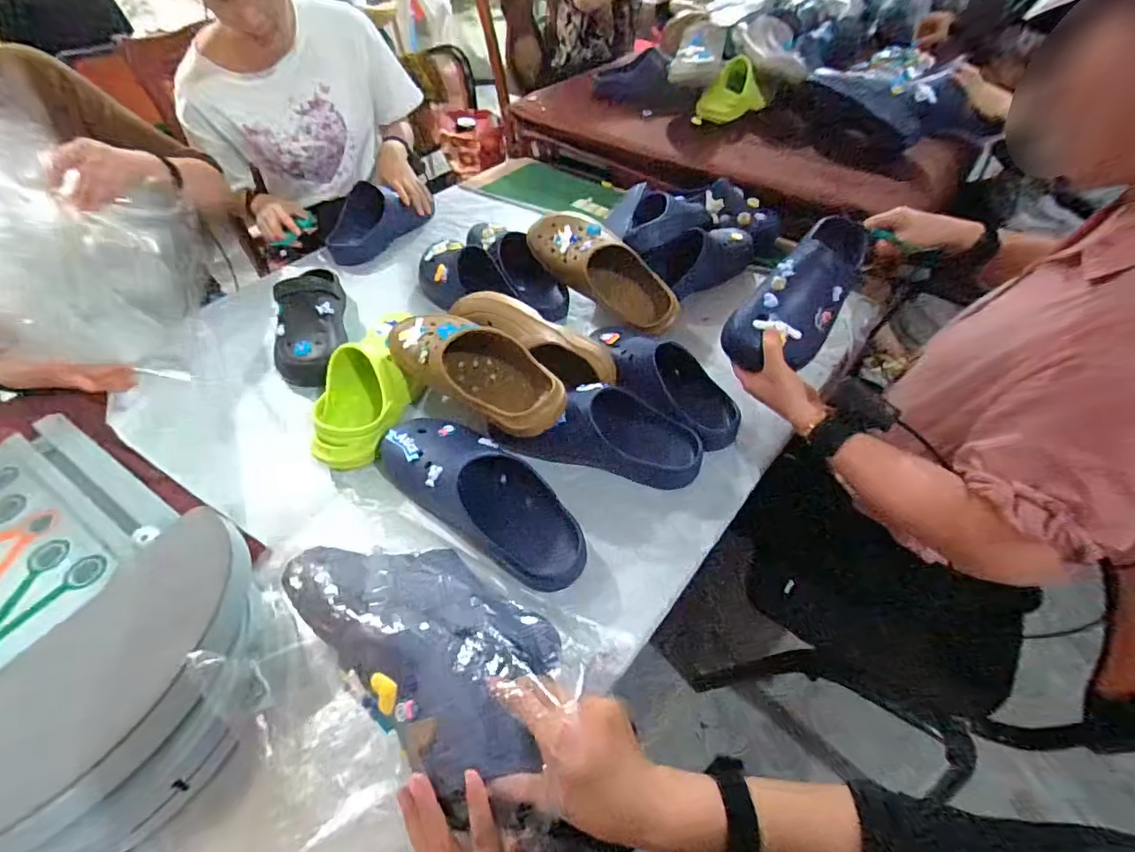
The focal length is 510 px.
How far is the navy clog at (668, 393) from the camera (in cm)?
74.5
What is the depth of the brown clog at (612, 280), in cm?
85.5
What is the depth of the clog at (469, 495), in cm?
62.6
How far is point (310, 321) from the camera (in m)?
0.80
